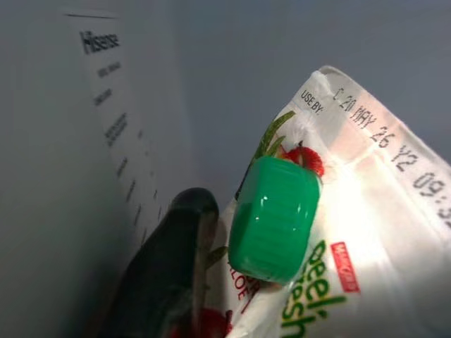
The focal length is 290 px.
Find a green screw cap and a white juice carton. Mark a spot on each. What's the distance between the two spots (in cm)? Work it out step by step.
Green screw cap: pixel (273, 218), depth: about 6.1 cm
White juice carton: pixel (352, 232), depth: about 6.3 cm
Offset in the image plane: about 1.8 cm
Depth offset = 6.3 - 6.1 = 0.2 cm
Distance = sqrt(offset in the image plane^2 + depth offset^2) = sqrt(1.8^2 + 0.2^2) = 1.8 cm
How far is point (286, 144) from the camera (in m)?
0.08
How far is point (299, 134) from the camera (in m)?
0.08
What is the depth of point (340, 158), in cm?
7.2
